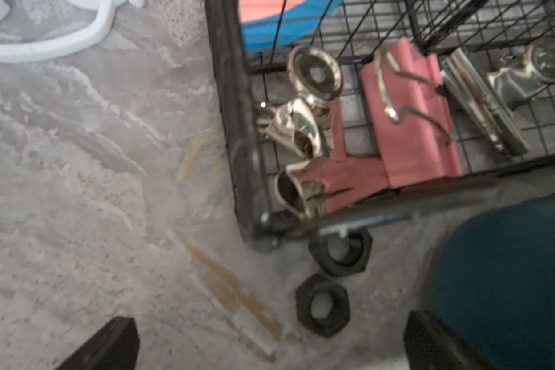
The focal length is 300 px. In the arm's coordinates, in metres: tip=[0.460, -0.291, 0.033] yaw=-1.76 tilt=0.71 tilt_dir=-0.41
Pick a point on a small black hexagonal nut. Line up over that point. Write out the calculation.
Small black hexagonal nut: at (325, 325)
Where the gripper would land: (263, 309)
Gap right in the image: about 0.022 m
Gap up in the image: about -0.005 m
Image right, in the arm's axes = (cos(yaw), sin(yaw)) = (cos(-1.76), sin(-1.76)) = (-0.188, -0.982)
Image up, in the arm's axes = (-sin(yaw), cos(yaw)) = (0.982, -0.188)
Move = gap right * image right + gap up * image up = 0.022 * (-0.188, -0.982) + (-0.005) * (0.982, -0.188) = (-0.009, -0.021) m
New position = tip + move = (0.460, -0.291) + (-0.009, -0.021) = (0.451, -0.312) m
Length of the move = sqrt((-0.009)^2 + (-0.021)^2) = 0.023 m
Lined up already (within 0.02 m)? 0.023 >= 0.02, so no
